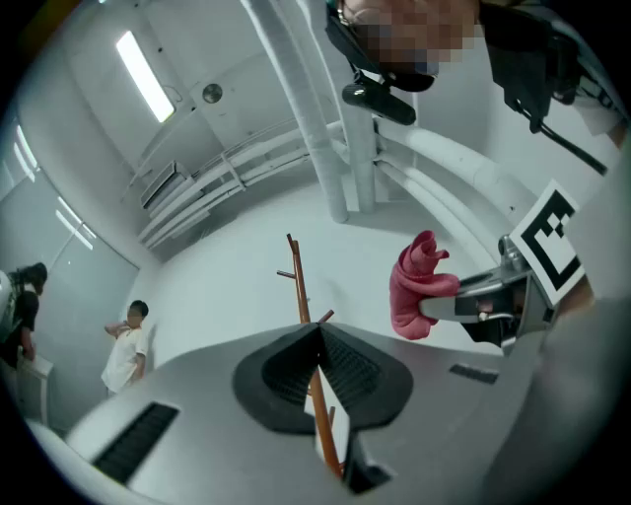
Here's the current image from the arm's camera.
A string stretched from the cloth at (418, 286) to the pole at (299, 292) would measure 39.0 centimeters.
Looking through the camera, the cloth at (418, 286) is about 15.4 centimeters away.
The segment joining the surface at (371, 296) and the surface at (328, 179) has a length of 64.2 centimeters.
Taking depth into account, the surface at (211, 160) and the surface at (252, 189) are 64.9 centimeters apart.
